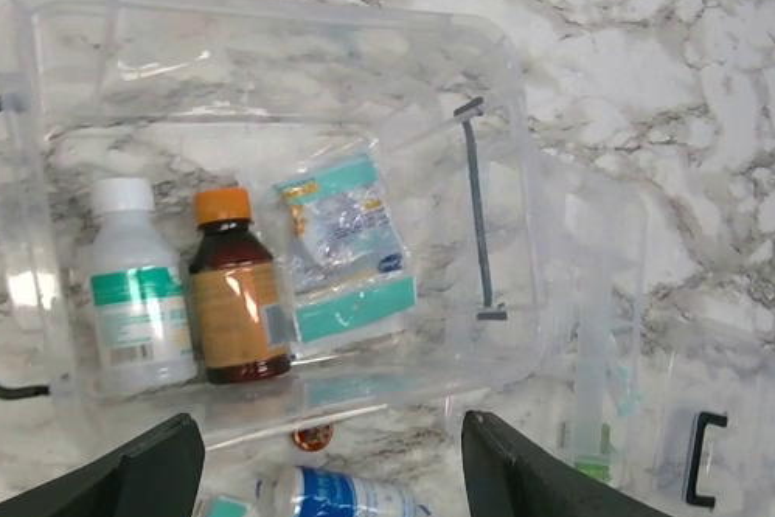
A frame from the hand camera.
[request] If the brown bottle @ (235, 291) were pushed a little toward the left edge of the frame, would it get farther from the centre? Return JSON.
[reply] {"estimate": "yes"}
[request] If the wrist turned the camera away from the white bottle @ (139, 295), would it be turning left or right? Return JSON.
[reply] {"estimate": "right"}
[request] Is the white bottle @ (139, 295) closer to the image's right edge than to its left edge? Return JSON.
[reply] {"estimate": "no"}
